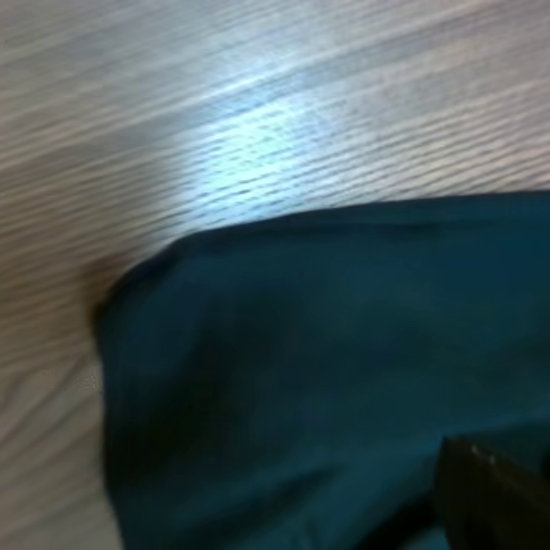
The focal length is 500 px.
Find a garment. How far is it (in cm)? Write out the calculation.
Location: (327, 336)
Edges: (388, 204), (407, 509)
Size in the image = √((407 - 388)² + (509 - 204)²) = 306 px
Physical size ≈ 15.6 cm
Distance = focal length · physical size / size in the image = 500 · 15.6 / 306 = 25.5 cm
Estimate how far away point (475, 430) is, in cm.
24.7
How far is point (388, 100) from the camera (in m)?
0.224
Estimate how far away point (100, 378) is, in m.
0.237
